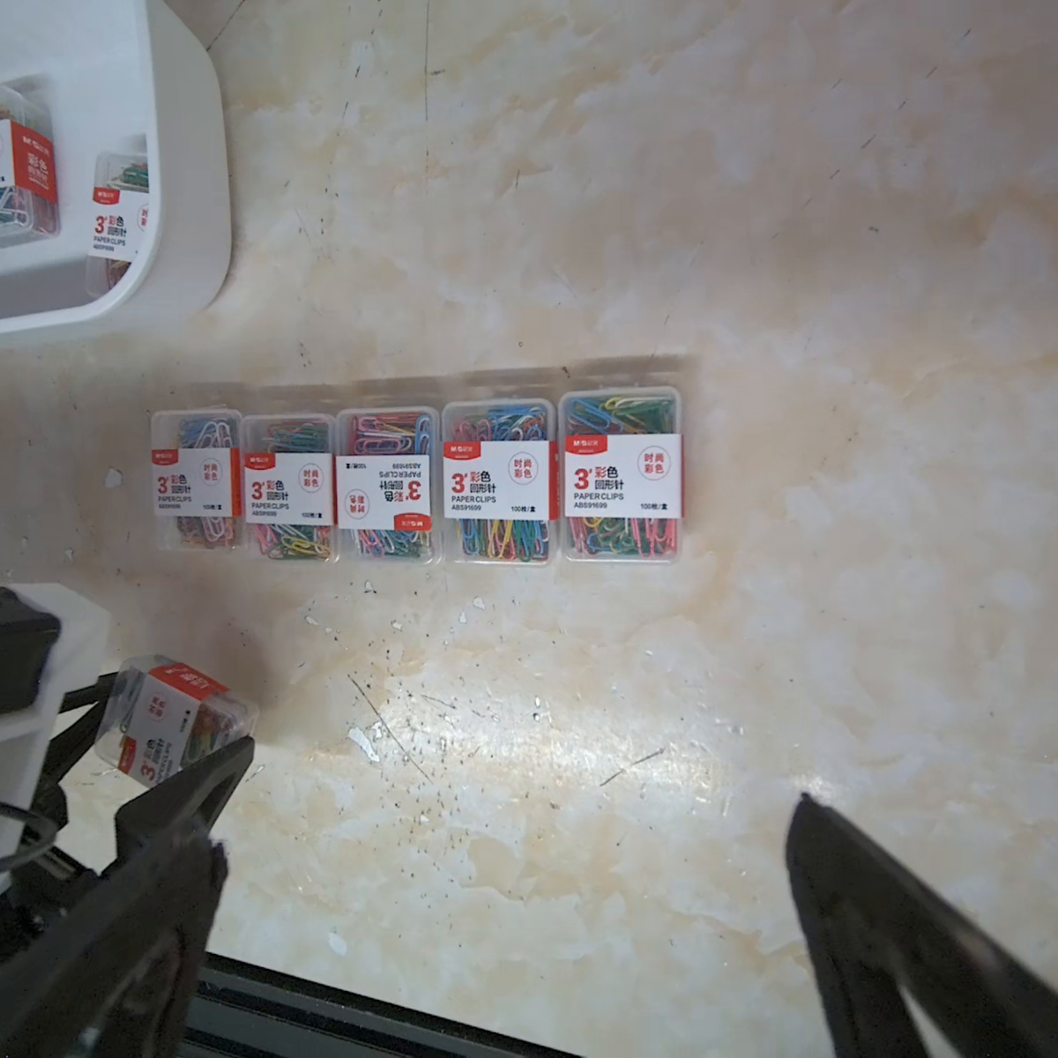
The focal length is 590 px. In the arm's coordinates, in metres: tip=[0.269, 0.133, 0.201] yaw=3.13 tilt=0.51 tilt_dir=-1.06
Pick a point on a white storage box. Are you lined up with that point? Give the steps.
White storage box: pixel (189, 221)
Spot straight below the gripper: (613, 617)
Offset right in the picture ≈ -0.192 m
Offset up in the picture ≈ 0.169 m
Picture right, in the arm's axes = (cos(yaw), sin(yaw)) = (cos(3.13), sin(3.13)) = (-1.000, 0.012)
Picture up, in the arm's axes = (-sin(yaw), cos(yaw)) = (-0.012, -1.000)
Move = offset right × picture right + offset up × picture up = -0.192 × (-1.000, 0.012) + 0.169 × (-0.012, -1.000) = (0.190, -0.171) m
Target = tip + move = (0.269, 0.133) + (0.190, -0.171) = (0.459, -0.038) m
Distance to move = √(0.190² + (-0.171)²) = 0.256 m
Lined up (within 0.02 m)? 0.256 ≥ 0.02, so no
